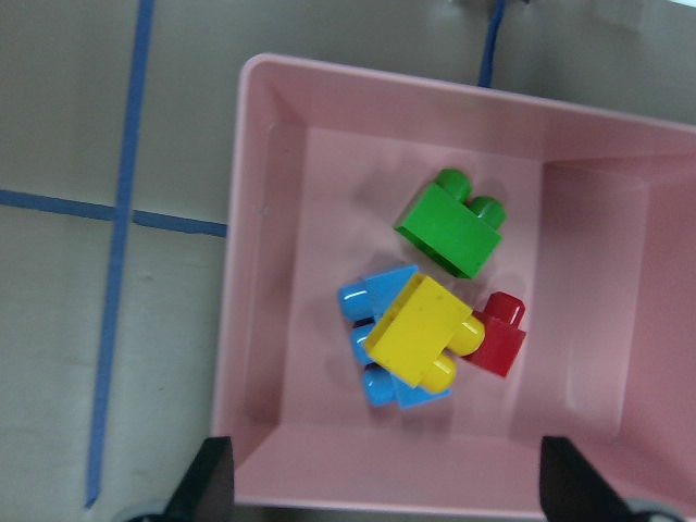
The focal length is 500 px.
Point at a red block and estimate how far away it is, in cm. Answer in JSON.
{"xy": [501, 315], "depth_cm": 36.2}
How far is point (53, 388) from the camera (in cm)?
35.3
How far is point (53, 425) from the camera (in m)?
0.354
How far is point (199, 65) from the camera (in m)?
0.358
